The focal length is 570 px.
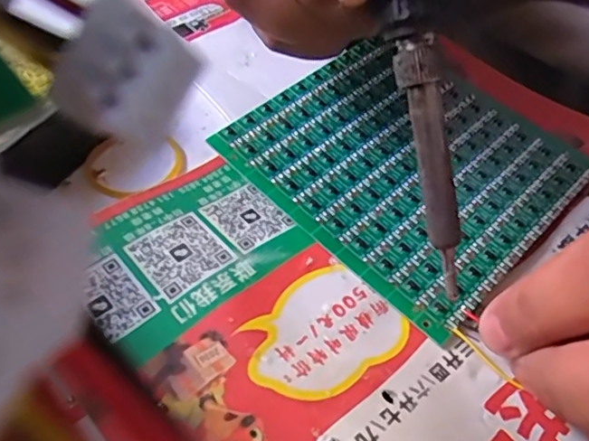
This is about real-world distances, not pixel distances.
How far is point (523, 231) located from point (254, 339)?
0.09 meters

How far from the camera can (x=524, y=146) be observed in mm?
198

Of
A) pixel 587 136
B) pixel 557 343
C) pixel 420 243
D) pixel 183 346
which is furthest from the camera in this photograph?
pixel 587 136

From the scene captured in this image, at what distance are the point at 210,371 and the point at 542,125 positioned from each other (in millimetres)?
149

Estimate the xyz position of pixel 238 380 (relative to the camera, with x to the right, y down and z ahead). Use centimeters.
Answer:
(-1.4, 4.1, 14.6)

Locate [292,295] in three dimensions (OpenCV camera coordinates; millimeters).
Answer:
(-1, 21, 163)

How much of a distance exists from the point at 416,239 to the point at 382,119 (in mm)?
52

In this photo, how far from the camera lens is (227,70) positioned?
0.755 ft

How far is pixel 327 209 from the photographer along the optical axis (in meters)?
0.18

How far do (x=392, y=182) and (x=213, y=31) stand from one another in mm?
113

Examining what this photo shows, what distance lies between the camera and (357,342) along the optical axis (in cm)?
15.6

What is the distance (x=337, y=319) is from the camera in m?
0.16

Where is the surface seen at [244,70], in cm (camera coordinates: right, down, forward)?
(-2.0, -6.1, 23.2)

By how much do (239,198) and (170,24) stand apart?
0.10 m

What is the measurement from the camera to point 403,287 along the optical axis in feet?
0.54

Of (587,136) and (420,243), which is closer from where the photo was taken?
(420,243)

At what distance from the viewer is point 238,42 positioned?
24.1 centimetres

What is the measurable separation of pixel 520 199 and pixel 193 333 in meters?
0.11

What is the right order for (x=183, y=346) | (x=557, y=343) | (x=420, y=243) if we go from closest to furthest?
1. (x=557, y=343)
2. (x=183, y=346)
3. (x=420, y=243)

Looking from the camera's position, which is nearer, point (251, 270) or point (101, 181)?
point (251, 270)

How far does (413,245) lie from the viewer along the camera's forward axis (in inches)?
6.81

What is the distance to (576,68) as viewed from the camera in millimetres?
263
